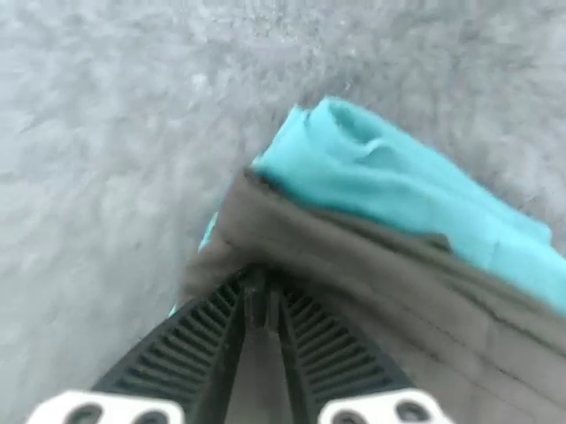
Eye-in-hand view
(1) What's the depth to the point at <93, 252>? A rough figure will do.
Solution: Estimated at 6 inches.
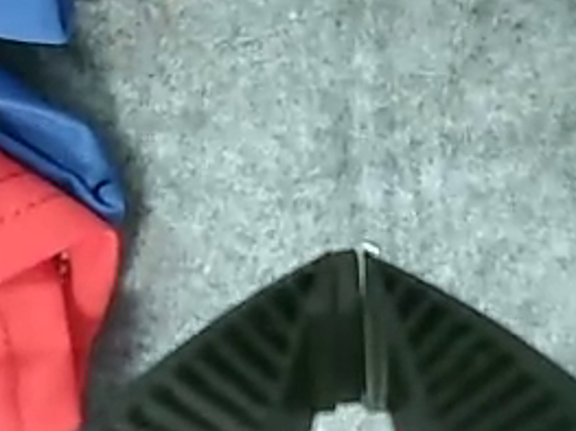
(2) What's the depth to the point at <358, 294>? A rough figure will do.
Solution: Estimated at 5 inches.
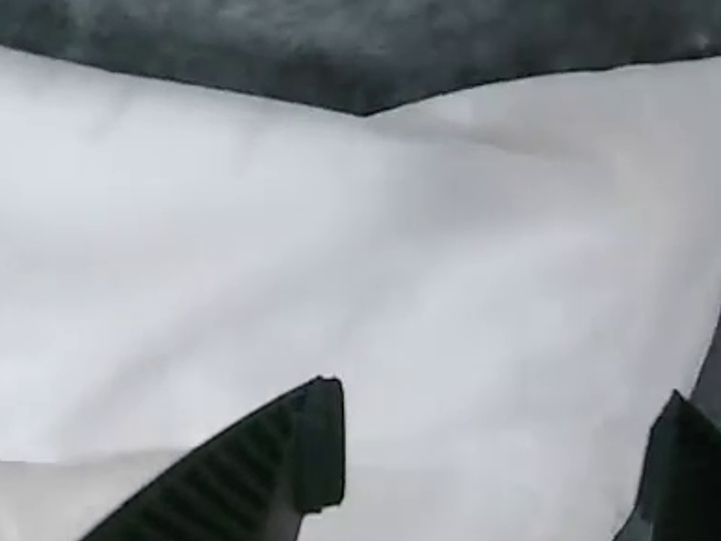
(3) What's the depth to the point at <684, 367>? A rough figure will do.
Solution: Estimated at 7 inches.
